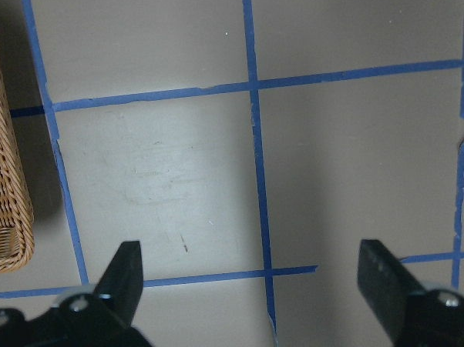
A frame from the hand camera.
Distance from the fingertips to the basket at (2,242): 37.4 cm.
